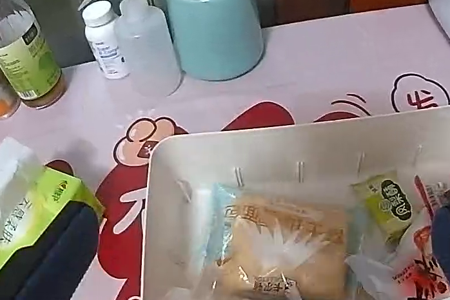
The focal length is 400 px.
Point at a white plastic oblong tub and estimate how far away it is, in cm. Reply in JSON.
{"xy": [314, 161], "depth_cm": 36.7}
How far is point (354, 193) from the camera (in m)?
0.372
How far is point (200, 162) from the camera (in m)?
0.357
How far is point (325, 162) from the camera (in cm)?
37.0
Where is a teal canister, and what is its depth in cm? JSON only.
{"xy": [211, 6], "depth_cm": 42.1}
